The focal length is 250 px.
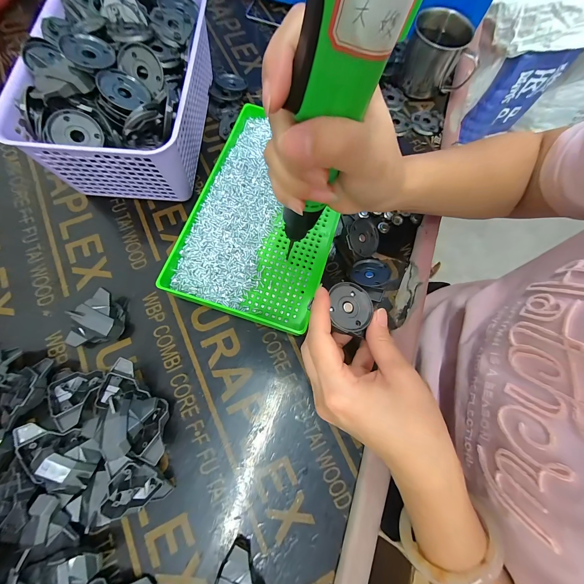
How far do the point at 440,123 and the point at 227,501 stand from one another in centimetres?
51.2

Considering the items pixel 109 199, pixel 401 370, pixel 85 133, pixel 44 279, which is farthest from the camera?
pixel 109 199

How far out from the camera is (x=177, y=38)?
0.263 m

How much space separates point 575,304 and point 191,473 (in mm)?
336

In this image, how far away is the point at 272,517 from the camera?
0.742ft

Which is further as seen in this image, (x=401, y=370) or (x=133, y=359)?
(x=133, y=359)

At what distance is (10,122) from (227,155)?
19.2 cm

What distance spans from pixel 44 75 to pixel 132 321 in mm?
234

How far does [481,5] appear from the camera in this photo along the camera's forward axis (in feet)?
1.165

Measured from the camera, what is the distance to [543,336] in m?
0.189

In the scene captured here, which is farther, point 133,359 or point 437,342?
point 437,342

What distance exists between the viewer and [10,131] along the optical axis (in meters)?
0.234

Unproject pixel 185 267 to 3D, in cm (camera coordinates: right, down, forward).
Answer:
(-10.6, -2.5, 25.5)

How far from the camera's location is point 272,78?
11.7 cm

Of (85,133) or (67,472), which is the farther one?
(85,133)

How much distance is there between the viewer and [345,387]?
0.172m

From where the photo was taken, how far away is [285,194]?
171 mm

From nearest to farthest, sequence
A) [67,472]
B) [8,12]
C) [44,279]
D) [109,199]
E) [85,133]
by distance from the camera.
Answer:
[67,472] → [85,133] → [44,279] → [109,199] → [8,12]

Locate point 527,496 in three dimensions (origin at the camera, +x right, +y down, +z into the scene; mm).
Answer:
(155, 134, 167)

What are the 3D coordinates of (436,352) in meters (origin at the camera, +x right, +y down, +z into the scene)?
(0.179, 0.075, 0.315)

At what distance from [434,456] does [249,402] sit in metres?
0.160

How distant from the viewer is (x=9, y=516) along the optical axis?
0.642ft

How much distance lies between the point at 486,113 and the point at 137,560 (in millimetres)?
1087
